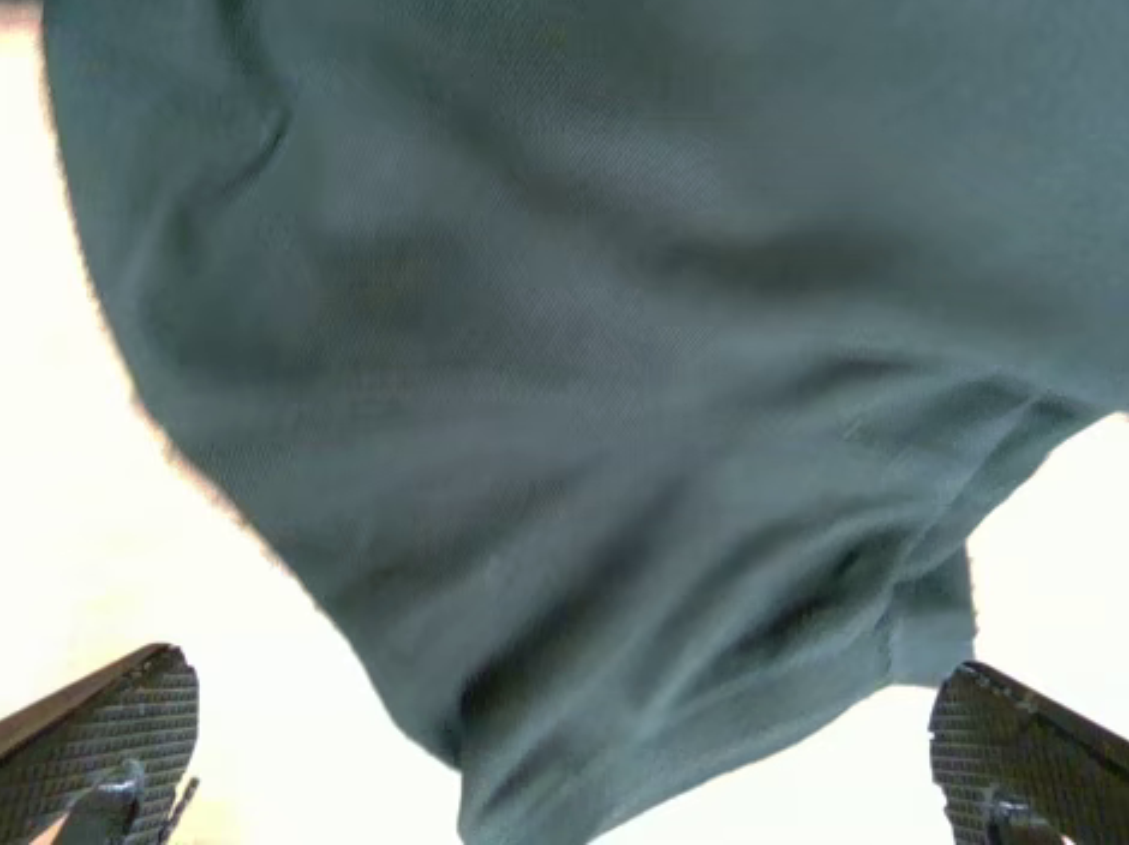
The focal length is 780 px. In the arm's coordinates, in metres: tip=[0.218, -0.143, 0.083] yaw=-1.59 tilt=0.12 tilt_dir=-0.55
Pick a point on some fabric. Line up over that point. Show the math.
Fabric: pixel (632, 282)
Where the gripper would land: (543, 426)
Error right in the image ≈ 0.019 m
Error up in the image ≈ 0.034 m
Image right, in the arm's axes = (cos(yaw), sin(yaw)) = (cos(-1.59), sin(-1.59)) = (-0.019, -1.000)
Image up, in the arm's axes = (-sin(yaw), cos(yaw)) = (1.000, -0.019)
Move = error right · image right + error up · image up = 0.019 · (-0.019, -1.000) + 0.034 · (1.000, -0.019) = (0.034, -0.020) m
New position = tip + move = (0.218, -0.143) + (0.034, -0.020) = (0.252, -0.163) m
Distance to move = √(0.034² + (-0.020)²) = 0.039 m
Lined up already (within 0.02 m)? 0.039 ≥ 0.02, so no
